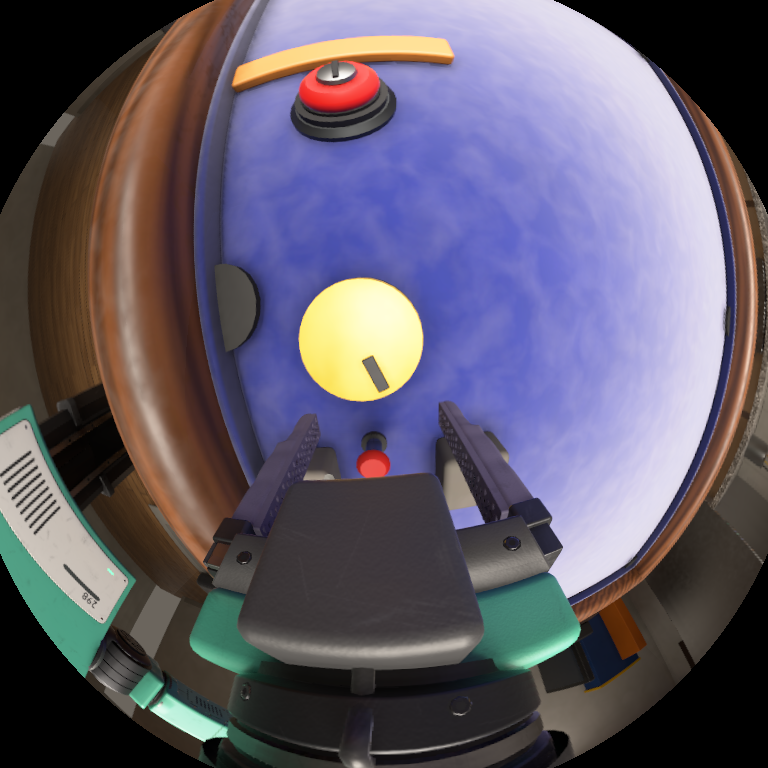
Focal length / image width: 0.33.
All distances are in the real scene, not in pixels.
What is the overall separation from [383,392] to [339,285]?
9.3 centimetres

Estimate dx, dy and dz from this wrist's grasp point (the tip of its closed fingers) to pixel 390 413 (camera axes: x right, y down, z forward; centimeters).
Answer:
(1.1, 0.7, 9.6)

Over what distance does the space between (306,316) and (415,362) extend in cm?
9.5

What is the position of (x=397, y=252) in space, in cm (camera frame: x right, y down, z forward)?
(1.3, -12.2, 21.3)

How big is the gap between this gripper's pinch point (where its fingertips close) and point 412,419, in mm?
105

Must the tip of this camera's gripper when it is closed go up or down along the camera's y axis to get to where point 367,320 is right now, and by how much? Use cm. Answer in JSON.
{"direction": "up", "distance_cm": 7.2}

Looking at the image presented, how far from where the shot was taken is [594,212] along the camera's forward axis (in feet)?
0.609

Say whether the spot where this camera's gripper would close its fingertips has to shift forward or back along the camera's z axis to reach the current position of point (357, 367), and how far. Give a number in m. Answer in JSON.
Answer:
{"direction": "forward", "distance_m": 0.033}

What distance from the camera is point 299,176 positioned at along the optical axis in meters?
0.183

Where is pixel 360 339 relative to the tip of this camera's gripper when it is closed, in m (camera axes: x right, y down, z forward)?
(-0.014, -0.058, 0.026)

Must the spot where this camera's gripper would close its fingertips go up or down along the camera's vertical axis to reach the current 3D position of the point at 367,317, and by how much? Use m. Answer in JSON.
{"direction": "up", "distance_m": 0.074}

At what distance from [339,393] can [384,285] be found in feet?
0.311

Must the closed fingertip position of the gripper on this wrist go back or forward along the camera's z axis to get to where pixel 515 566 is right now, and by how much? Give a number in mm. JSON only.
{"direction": "back", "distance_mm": 126}

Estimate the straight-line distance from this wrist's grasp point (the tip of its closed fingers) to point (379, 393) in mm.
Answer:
45

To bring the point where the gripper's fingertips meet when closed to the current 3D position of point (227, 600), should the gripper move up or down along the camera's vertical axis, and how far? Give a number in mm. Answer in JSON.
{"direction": "down", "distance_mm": 25}

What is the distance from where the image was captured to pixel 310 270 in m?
0.216

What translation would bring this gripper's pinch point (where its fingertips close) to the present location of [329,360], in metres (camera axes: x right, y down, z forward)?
(-0.039, -0.042, 0.030)

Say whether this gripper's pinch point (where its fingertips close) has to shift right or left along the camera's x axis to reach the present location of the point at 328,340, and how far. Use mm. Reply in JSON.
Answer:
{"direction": "left", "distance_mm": 39}

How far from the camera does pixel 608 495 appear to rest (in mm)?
334

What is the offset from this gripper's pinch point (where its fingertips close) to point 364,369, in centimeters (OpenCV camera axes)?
(-1.2, -3.5, 3.3)
